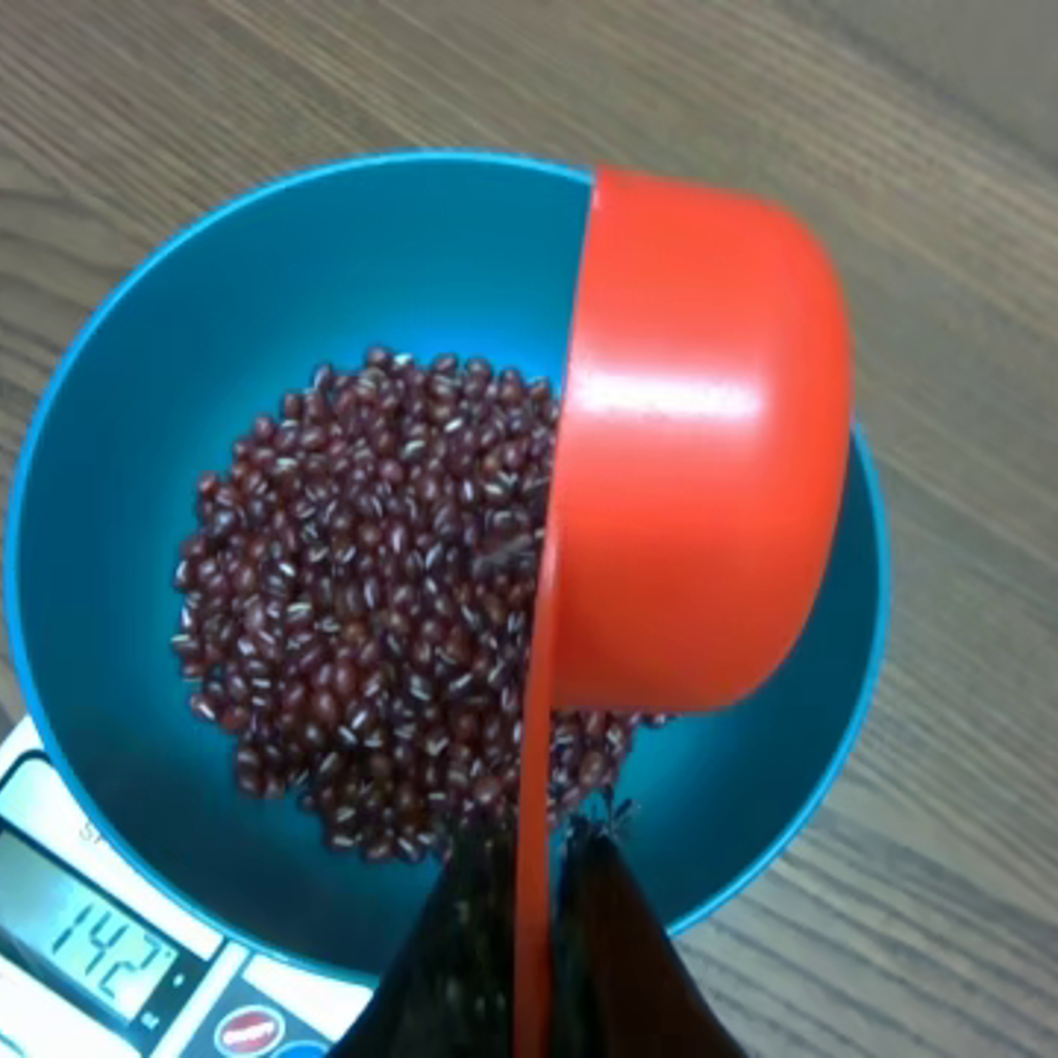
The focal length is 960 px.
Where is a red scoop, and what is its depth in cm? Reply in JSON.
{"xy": [700, 442], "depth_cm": 9.9}
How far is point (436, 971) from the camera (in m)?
0.063
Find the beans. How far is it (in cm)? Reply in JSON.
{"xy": [362, 615], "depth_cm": 21.7}
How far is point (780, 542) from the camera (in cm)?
10.2
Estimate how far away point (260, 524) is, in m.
0.224
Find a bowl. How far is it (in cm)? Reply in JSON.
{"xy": [69, 442], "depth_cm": 18.1}
